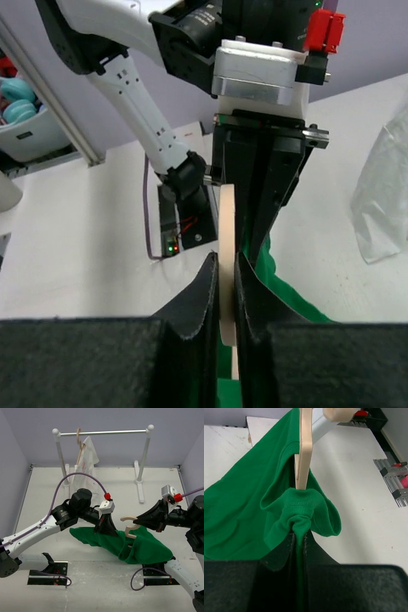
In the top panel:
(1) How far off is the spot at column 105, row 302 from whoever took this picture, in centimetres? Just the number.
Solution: 64.3
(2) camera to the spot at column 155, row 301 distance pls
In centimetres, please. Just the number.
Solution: 61.2
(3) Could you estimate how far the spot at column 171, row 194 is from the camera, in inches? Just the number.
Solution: 24.8
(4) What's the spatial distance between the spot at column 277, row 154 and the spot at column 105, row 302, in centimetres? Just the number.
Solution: 53.8
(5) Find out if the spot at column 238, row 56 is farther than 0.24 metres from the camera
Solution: no
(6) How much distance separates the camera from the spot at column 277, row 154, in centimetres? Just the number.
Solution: 20.9
